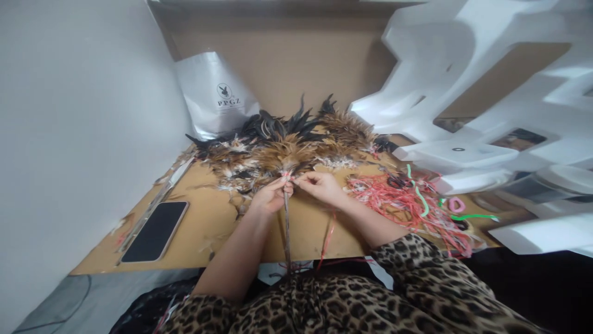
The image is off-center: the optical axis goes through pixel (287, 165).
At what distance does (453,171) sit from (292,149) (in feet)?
1.435

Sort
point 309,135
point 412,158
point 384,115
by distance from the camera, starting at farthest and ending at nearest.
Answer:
point 384,115 > point 412,158 > point 309,135

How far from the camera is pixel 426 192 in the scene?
0.421m

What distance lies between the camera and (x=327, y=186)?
0.932ft

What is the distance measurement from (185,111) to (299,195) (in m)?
0.563

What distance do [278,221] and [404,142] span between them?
67.4 cm

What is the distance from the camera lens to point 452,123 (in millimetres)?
600

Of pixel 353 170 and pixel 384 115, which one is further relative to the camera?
pixel 384 115

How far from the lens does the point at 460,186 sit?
0.375 m

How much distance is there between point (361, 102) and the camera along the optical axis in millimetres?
752

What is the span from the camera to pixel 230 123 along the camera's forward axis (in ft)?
1.908

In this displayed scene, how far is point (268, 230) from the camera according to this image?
0.295 meters

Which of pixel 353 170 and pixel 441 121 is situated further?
pixel 441 121

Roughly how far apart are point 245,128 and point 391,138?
0.638 meters

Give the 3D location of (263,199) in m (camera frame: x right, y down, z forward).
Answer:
(-0.049, 0.094, 0.301)

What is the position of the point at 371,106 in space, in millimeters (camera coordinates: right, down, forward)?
(422, -394, 731)

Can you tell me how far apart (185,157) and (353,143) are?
653 millimetres

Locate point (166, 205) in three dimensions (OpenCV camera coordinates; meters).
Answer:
(-0.342, 0.151, 0.415)

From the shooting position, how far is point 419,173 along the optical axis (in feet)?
1.584

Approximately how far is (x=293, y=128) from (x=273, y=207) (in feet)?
0.800

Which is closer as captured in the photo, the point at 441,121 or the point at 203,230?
the point at 203,230

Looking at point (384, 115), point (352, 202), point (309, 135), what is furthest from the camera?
point (384, 115)

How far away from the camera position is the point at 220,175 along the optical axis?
0.459 meters
